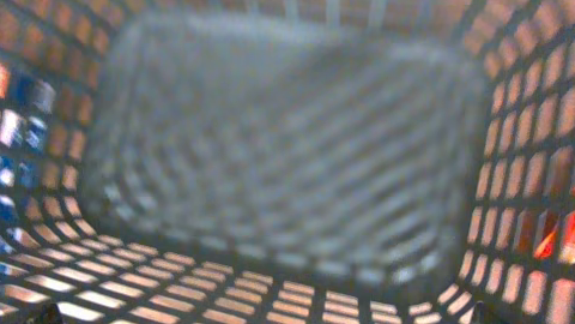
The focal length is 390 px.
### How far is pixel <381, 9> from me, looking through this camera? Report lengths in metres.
Estimated at 0.332 m.

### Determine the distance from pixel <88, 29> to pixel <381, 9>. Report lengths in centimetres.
They're about 26.2 cm apart.

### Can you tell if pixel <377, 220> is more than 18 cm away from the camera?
Yes

